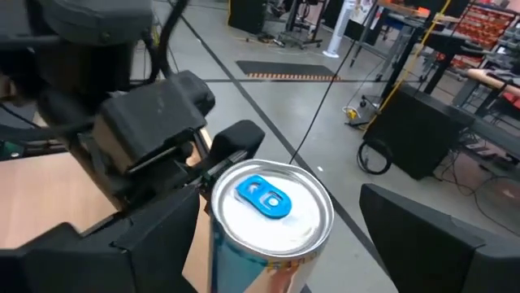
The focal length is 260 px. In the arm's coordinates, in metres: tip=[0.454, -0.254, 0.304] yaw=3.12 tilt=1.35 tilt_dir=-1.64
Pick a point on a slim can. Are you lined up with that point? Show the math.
Slim can: at (271, 204)
Where the gripper would land if lowered straight down: (281, 198)
Error right in the picture ≈ -0.004 m
Error up in the picture ≈ -0.003 m
Picture right, in the arm's axes = (cos(yaw), sin(yaw)) = (cos(3.12), sin(3.12)) = (-1.000, 0.022)
Picture up, in the arm's axes = (-sin(yaw), cos(yaw)) = (-0.022, -1.000)
Move = error right × picture right + error up × picture up = -0.004 × (-1.000, 0.022) + (-0.003) × (-0.022, -1.000) = (0.004, 0.003) m
New position = tip + move = (0.454, -0.254) + (0.004, 0.003) = (0.458, -0.251) m
Distance to move = √(0.004² + 0.003²) = 0.005 m
Lined up (within 0.02 m)? 0.005 < 0.02, so yes
